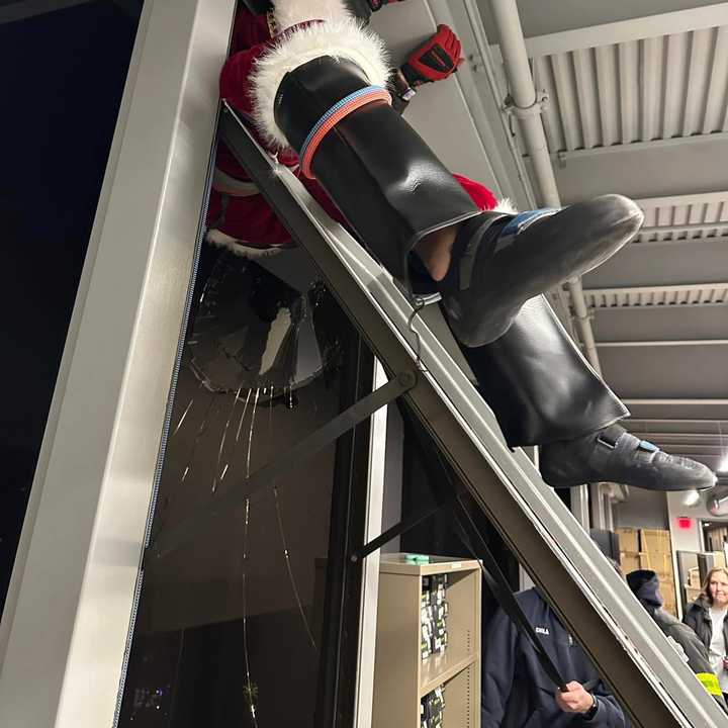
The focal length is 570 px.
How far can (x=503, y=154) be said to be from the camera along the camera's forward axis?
197cm

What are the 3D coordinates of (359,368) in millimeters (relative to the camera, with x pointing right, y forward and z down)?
(-13, 1601, 13)

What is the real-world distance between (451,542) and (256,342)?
2373mm

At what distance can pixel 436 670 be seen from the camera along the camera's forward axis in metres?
1.77

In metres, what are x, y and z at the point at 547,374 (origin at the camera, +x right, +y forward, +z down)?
(0.22, 0.69, 0.01)

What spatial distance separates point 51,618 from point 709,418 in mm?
5940

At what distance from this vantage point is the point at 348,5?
958 millimetres

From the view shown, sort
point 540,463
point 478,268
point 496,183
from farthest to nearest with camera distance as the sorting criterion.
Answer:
point 496,183 > point 540,463 > point 478,268

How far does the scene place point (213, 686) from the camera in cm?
109

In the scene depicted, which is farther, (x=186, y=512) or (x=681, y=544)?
(x=681, y=544)

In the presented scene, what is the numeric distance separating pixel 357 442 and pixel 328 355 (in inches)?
9.6

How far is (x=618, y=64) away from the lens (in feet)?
5.93

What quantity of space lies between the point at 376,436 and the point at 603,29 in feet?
4.17

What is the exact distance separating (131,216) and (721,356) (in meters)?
4.35

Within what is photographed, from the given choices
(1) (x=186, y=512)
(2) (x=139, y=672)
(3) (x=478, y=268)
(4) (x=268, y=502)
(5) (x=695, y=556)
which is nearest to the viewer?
(3) (x=478, y=268)

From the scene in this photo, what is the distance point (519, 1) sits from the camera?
1634mm

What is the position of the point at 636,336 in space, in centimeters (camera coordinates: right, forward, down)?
(182, 384, -19)

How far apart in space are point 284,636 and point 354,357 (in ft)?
2.37

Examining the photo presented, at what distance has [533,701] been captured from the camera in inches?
76.2

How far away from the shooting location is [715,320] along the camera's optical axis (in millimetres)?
3561

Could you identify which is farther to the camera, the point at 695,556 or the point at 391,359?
the point at 695,556

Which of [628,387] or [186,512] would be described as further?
[628,387]

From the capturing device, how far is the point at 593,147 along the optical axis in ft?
7.41
